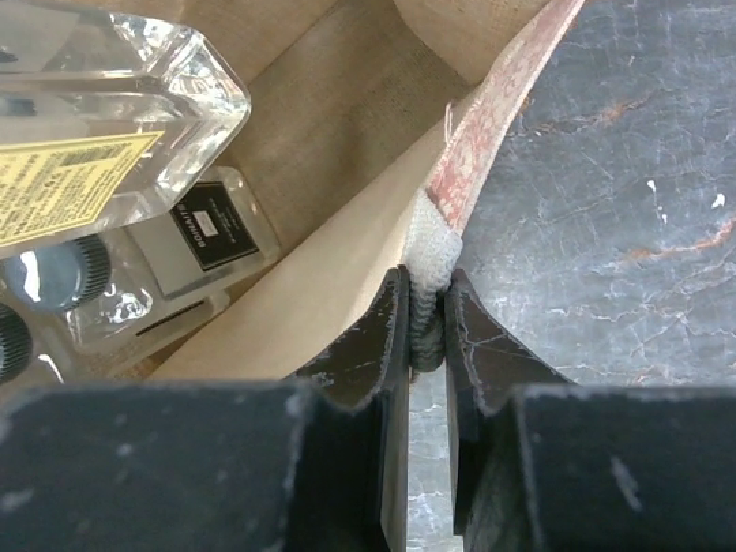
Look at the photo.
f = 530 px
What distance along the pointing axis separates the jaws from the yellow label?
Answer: 2.5 centimetres or so.
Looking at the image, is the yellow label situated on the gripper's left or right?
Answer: From what I can see, left.
